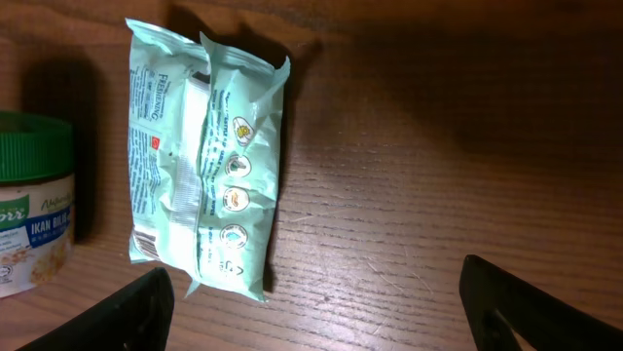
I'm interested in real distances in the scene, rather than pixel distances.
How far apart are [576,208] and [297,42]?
5.54 inches

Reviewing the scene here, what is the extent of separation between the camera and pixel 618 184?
4.98 inches

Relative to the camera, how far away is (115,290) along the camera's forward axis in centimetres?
20.1

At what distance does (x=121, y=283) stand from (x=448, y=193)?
0.657 ft

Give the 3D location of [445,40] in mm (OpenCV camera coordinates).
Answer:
(57, -56, 132)

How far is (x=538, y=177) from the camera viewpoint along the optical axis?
133mm

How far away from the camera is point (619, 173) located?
126mm

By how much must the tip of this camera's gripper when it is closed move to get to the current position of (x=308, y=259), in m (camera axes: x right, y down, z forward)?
(0.000, 0.010, 0.070)

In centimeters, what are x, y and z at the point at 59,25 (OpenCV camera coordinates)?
(-13.9, -8.3, 17.4)

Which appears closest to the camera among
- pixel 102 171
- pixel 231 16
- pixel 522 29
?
pixel 522 29

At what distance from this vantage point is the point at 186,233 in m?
0.147

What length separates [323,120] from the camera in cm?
15.0

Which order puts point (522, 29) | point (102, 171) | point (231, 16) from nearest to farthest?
1. point (522, 29)
2. point (231, 16)
3. point (102, 171)

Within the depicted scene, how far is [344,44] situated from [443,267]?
0.372 ft

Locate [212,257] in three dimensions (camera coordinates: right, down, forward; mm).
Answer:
(-46, 40, 151)

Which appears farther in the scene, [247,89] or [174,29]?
[174,29]

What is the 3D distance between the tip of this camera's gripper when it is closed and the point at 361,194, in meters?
0.067

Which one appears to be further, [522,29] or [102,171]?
[102,171]

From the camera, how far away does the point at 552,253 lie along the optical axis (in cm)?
13.7

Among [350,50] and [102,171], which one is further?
[102,171]

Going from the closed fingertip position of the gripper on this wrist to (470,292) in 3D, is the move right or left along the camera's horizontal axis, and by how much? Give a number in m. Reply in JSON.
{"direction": "right", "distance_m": 0.048}

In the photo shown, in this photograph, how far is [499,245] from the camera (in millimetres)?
141

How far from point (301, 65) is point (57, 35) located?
0.143 meters

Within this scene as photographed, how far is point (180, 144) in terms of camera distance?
13.8cm

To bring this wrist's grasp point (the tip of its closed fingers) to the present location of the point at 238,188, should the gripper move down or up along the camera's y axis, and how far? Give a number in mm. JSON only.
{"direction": "up", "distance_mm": 28}

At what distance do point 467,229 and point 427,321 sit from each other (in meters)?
0.051

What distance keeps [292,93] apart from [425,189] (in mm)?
77
